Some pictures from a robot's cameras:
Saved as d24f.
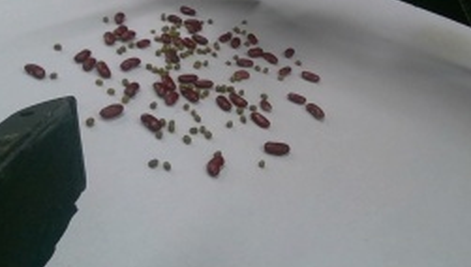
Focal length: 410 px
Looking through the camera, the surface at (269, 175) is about 25 cm away.
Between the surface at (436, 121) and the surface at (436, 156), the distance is 5 cm.
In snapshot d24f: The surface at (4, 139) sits 7 cm from the camera.
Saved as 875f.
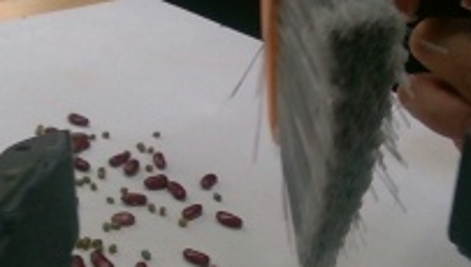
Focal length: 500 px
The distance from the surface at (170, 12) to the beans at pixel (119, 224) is 42 cm.
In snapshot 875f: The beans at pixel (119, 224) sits 27 cm from the camera.
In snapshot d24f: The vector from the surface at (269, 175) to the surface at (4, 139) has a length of 19 cm.
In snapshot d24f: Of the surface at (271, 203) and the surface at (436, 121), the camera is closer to the surface at (271, 203).
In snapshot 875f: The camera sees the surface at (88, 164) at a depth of 32 cm.
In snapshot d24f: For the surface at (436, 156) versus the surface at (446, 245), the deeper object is the surface at (436, 156).
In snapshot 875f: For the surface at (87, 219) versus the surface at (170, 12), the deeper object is the surface at (170, 12).
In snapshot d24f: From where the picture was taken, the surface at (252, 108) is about 29 cm away.
